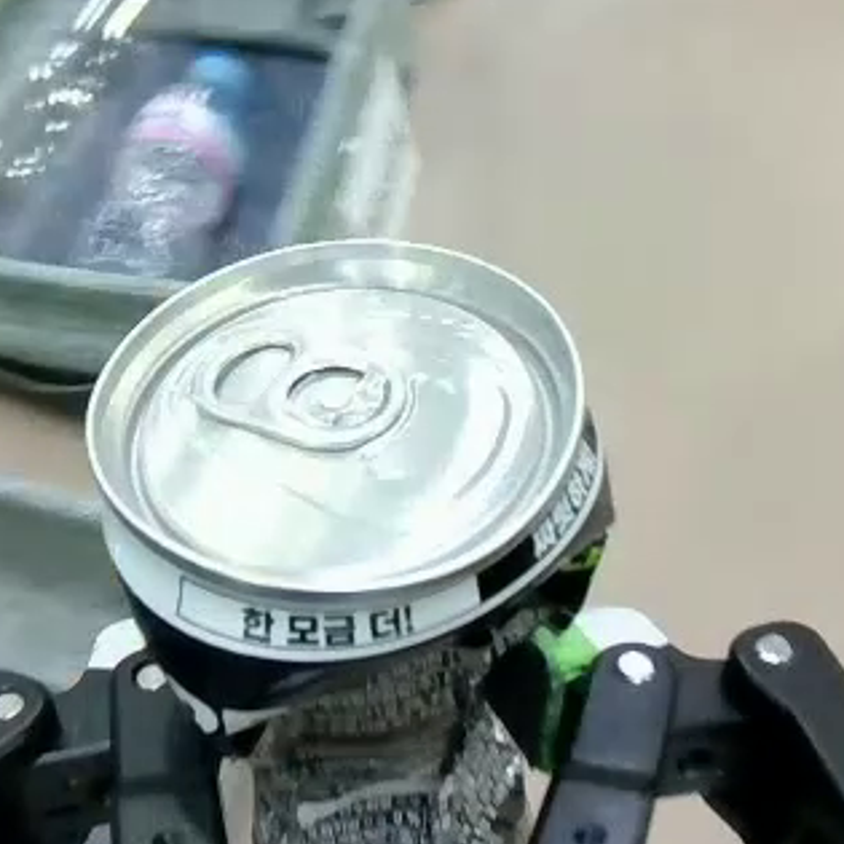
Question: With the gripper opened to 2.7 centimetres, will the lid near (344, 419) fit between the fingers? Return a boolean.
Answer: false

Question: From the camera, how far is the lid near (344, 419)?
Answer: 0.099 metres

